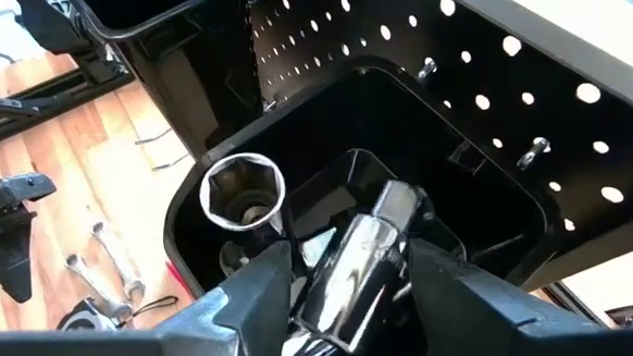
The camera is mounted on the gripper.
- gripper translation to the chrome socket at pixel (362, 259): right: 4 millimetres, then down: 5 millimetres, then forward: 7 millimetres
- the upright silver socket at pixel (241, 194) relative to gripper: left: 39 millimetres, then up: 11 millimetres, then forward: 24 millimetres
